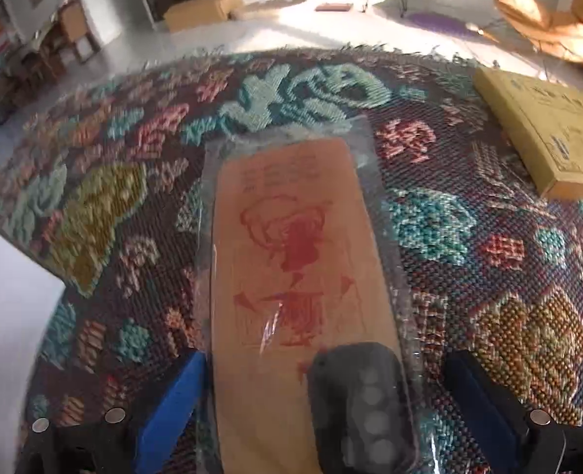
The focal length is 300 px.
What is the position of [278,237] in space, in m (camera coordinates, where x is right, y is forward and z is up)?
(-0.005, 0.112, 0.000)

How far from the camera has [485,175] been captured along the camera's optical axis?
0.125 metres

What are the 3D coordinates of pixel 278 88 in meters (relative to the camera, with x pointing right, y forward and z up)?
(-0.010, 0.179, 0.095)

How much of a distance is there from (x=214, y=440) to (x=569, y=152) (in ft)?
0.687

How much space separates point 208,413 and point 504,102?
217 mm

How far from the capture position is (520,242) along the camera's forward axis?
10.4cm

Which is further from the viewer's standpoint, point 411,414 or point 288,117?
point 288,117

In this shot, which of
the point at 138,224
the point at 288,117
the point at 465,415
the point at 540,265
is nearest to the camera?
the point at 465,415

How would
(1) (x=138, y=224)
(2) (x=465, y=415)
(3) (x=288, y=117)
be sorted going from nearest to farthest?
(2) (x=465, y=415) < (1) (x=138, y=224) < (3) (x=288, y=117)

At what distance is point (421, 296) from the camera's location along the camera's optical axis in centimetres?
10.0

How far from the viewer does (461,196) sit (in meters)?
0.120

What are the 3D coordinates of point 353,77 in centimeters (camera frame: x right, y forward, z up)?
(3.8, 17.8, 10.7)

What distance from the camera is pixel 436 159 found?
13.3 centimetres

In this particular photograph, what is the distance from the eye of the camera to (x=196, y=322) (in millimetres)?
106

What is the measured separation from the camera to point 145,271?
0.398ft

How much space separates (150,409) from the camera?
0.217 ft

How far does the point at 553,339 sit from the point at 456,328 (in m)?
0.046

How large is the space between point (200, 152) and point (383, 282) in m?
0.116

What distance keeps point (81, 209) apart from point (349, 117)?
16.5 cm

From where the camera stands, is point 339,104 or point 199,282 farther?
point 339,104

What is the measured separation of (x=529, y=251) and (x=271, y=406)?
120 millimetres

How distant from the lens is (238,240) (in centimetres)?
11.5

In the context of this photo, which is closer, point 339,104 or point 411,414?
point 411,414
